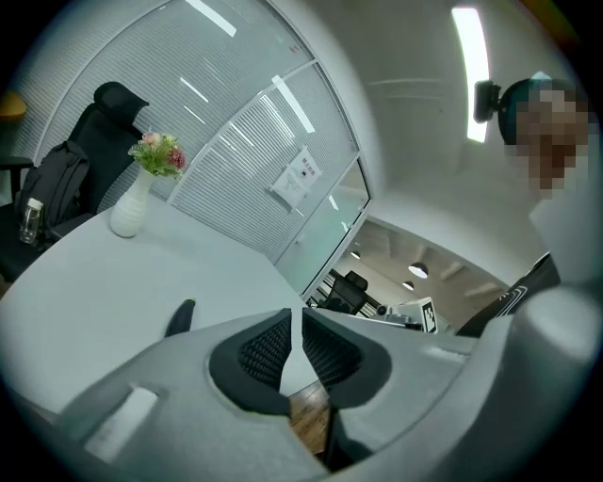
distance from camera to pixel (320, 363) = 0.08 metres.
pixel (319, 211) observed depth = 1.51 metres.
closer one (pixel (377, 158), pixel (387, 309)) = Pixel (387, 309).
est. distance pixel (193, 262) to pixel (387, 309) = 0.59 metres.
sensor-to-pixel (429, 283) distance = 4.17 metres.
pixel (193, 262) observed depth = 0.44 metres.
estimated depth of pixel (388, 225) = 2.05 metres.
